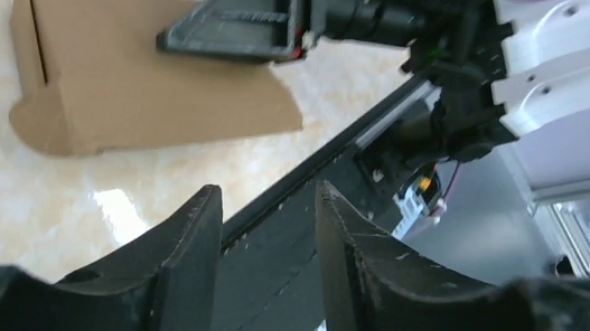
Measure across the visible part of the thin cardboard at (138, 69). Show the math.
Actual size ~ 18.3 cm
Opposite edges: (18, 67), (271, 73)
Apparent size = sqrt((271 - 18)**2 + (73 - 67)**2) = 253 px
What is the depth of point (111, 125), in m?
0.254
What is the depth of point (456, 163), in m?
0.662
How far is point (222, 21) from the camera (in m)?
0.283
